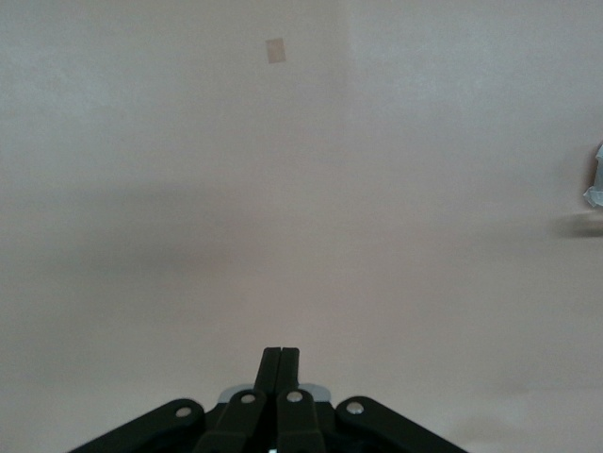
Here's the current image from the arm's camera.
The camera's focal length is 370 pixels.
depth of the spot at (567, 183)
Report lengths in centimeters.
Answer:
55.8 centimeters from the camera.
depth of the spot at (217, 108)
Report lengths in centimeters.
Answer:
51.5 centimeters from the camera.
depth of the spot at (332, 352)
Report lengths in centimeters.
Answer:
63.3 centimeters from the camera.
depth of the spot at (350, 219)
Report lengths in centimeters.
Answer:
56.6 centimeters from the camera.
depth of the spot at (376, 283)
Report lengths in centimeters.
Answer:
59.8 centimeters from the camera.
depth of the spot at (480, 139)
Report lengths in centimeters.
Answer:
53.6 centimeters from the camera.
